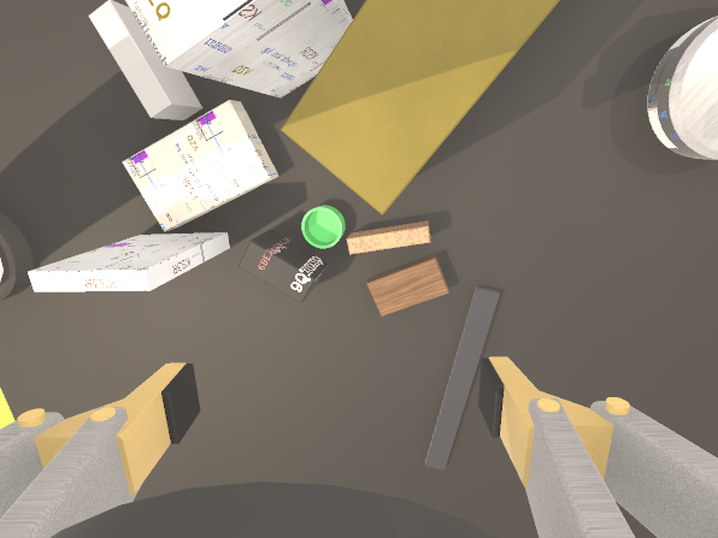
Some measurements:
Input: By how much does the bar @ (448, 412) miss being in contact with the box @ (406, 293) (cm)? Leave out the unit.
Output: 2.1
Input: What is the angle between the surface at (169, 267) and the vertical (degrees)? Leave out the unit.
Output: 0
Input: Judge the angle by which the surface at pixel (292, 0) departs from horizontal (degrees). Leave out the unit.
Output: 90
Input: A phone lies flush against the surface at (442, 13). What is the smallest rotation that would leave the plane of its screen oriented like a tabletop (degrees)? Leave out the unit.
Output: 0
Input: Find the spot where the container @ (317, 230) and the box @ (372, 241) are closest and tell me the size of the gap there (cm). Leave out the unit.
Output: 0.6
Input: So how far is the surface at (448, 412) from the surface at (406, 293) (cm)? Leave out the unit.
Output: 12.0
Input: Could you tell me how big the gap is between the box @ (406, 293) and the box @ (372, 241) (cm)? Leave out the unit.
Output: 1.5
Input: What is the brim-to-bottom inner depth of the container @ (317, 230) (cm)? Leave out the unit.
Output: 1.1
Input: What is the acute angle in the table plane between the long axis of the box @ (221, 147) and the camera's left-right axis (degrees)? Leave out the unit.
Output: 26
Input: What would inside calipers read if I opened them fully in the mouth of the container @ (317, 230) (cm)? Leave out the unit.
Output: 2.8
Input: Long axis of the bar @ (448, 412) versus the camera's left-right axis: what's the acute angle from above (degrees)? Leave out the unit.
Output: 80
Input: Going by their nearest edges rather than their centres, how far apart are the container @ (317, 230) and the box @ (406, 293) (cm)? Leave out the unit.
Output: 4.0
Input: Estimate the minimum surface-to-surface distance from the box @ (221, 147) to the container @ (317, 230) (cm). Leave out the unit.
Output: 3.6
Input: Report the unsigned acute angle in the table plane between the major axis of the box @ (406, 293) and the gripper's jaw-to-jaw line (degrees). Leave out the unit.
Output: 23
